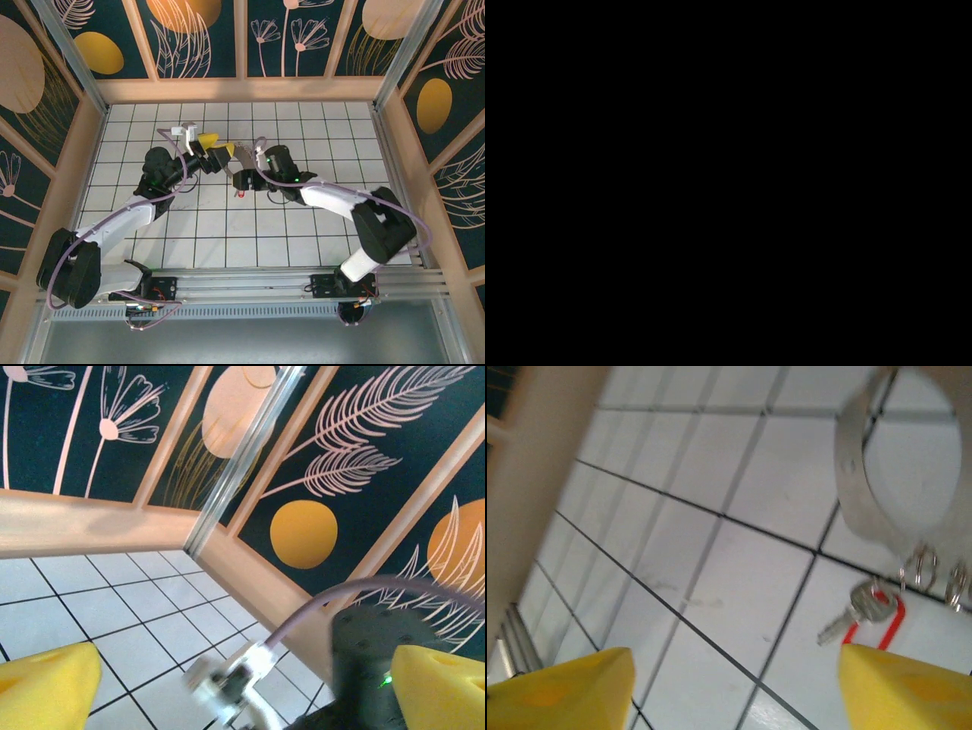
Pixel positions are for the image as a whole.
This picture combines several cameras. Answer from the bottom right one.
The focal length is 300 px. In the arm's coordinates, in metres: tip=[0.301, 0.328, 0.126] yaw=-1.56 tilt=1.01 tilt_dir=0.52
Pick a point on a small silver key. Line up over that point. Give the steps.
Small silver key: pixel (856, 610)
Spot straight below the gripper: (854, 662)
Error right in the image ≈ 0.006 m
Error up in the image ≈ 0.030 m
Image right, in the arm's axes = (cos(yaw), sin(yaw)) = (cos(-1.56), sin(-1.56)) = (0.011, -1.000)
Image up, in the arm's axes = (-sin(yaw), cos(yaw)) = (1.000, 0.011)
Move = error right × image right + error up × image up = 0.006 × (0.011, -1.000) + 0.030 × (1.000, 0.011) = (0.030, -0.006) m
Target = tip + move = (0.301, 0.328) + (0.030, -0.006) = (0.331, 0.322) m
Length of the move = √(0.030² + (-0.006)²) = 0.031 m
Already lined up (within 0.02 m)? 0.031 ≥ 0.02, so no
